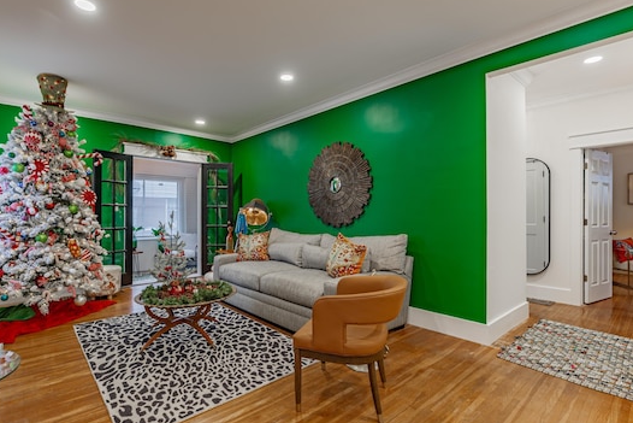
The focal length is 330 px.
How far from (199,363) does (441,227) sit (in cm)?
262

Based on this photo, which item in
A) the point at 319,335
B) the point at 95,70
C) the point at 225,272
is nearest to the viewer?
the point at 319,335

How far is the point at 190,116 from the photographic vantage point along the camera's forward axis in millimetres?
5211

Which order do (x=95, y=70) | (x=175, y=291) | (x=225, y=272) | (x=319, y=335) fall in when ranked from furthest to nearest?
(x=225, y=272) > (x=95, y=70) > (x=175, y=291) > (x=319, y=335)

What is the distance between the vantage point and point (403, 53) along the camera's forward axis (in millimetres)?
3282

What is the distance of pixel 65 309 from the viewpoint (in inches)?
148

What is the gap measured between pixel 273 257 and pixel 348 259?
1.48 meters

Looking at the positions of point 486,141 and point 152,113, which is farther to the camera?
point 152,113

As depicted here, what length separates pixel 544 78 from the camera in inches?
156

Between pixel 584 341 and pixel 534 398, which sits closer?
pixel 534 398

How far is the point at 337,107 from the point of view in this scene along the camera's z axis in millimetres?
4538

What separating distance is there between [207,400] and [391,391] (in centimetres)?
124

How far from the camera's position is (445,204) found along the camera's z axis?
11.2 ft

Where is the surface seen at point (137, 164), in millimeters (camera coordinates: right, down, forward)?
(-3570, -932, 6334)

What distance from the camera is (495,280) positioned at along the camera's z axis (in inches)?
129

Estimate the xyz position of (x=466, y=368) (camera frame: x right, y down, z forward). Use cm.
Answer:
(118, 124, 265)

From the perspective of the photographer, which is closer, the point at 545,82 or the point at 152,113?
the point at 545,82

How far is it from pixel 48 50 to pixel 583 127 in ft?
20.4

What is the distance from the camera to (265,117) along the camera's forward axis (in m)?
5.37

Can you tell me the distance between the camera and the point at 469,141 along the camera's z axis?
3247 mm

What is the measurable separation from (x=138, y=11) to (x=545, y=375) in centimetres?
417

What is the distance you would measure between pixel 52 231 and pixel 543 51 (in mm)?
5183

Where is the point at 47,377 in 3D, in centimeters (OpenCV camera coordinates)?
(-199, 123, 230)
